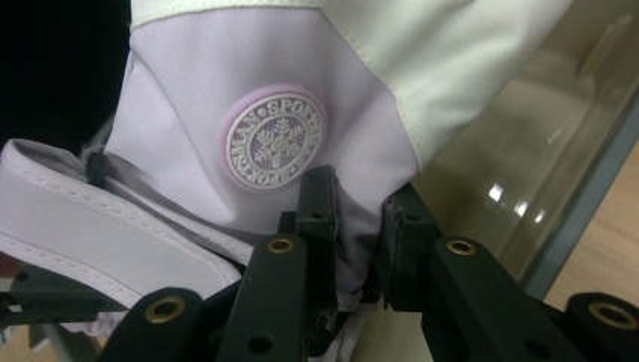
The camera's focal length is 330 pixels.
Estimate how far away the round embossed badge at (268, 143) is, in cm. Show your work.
Real span ≈ 2.9 cm
Opposite edges: (247, 186), (297, 87)
Span in the image = sqrt((297 - 247)^2 + (186 - 87)^2) = 111 px
Depth = focal length * real span / span in the image = 330 * 2.9 / 111 = 8.6 cm
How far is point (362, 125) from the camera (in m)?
0.085
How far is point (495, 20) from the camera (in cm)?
7.0
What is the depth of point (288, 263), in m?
0.065
